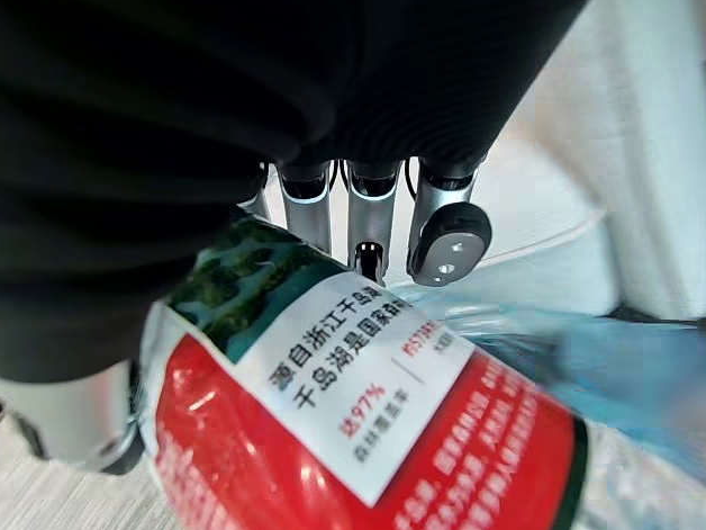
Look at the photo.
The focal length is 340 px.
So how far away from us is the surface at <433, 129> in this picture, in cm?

7.2 cm

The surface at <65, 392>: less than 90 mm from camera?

yes

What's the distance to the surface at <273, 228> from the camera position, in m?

0.097 m

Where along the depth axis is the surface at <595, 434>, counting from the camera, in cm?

6.7 cm

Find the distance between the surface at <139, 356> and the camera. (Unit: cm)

7.2 cm

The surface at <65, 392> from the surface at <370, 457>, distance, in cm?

5.7 cm

